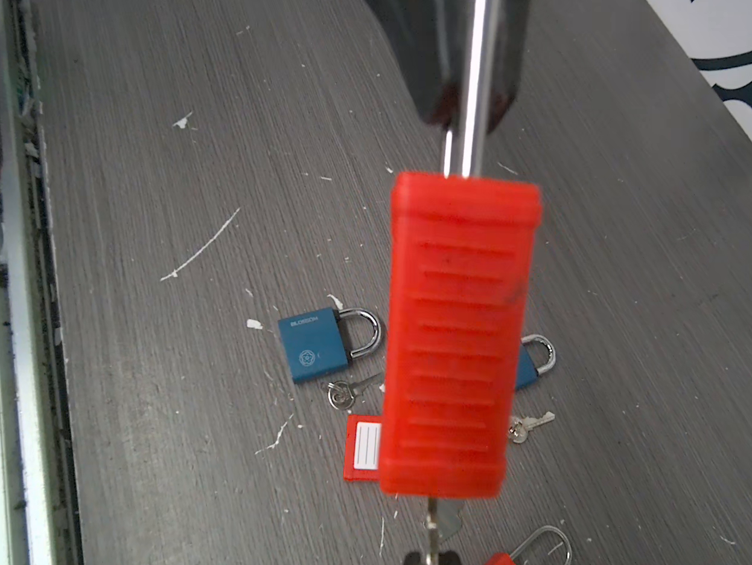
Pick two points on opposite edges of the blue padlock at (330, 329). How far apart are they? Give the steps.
Actual size ≈ 4.4 cm
Opposite edges: (324, 308), (342, 368)
Size in the image = √((342 - 324)² + (368 - 308)²) = 63 px
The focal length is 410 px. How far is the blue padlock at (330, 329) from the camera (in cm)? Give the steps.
Depth = focal length × actual size / size in the image = 410 × 4.4 / 63 = 28.6 cm
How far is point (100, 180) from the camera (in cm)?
31.6
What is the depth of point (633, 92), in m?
0.486
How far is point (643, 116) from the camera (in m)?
0.473
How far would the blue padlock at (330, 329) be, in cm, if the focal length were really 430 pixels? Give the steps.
Depth = focal length × actual size / size in the image = 430 × 4.4 / 63 = 30.0 cm
